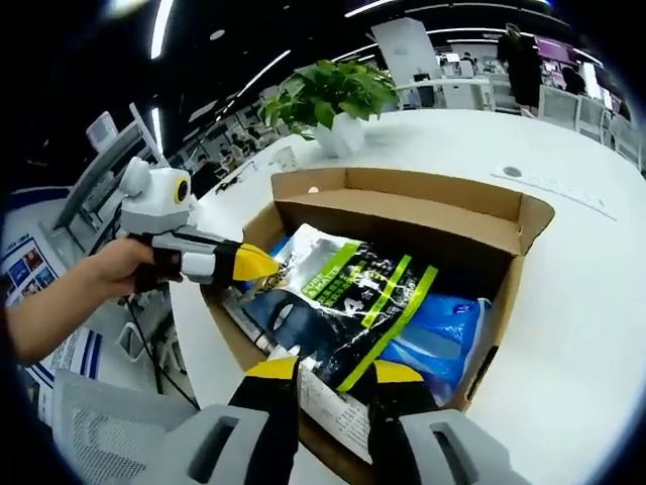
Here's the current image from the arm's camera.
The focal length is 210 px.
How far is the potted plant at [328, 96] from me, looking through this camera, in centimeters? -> It's about 40.7 centimeters away.
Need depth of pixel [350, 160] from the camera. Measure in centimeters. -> Maybe 52.9 centimeters.
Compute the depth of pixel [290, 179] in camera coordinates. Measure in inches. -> It's about 11.7 inches away.
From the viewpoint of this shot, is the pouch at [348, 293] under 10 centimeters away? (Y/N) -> N.
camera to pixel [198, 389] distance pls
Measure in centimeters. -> That's 21.8 centimeters.
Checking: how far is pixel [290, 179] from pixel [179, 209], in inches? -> It comes to 6.7 inches.
